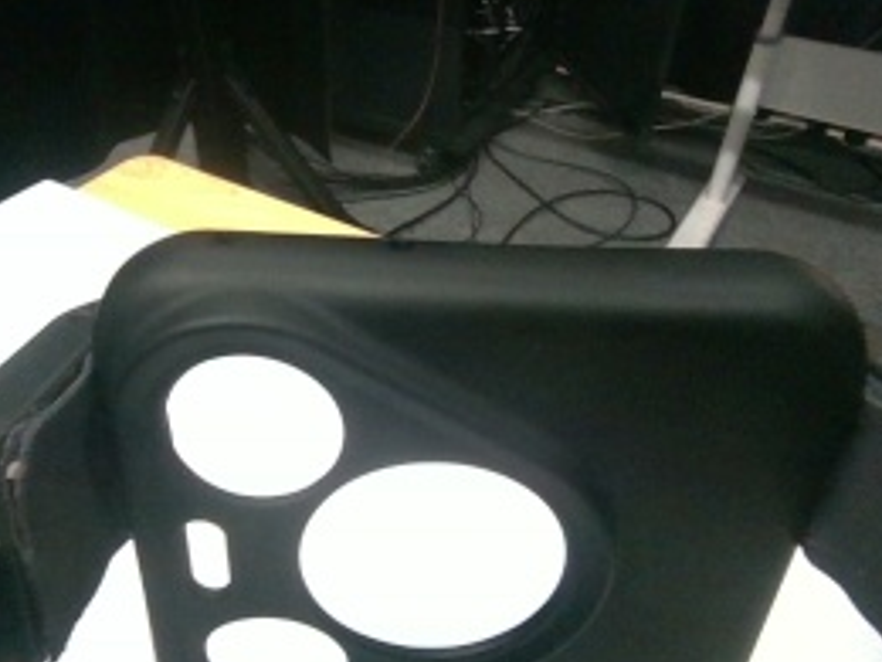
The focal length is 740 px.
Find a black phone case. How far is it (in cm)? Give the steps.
Pixel: (456, 483)
Opposite edges: (120, 468), (829, 468)
Size in pixels = 829 - 120 = 709 px
True size ≈ 7.5 cm
Depth = focal length × true size / size in pixels = 740 × 7.5 / 709 = 7.8 cm
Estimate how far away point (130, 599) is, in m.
0.314
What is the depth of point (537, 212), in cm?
167.4
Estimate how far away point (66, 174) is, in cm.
142.4
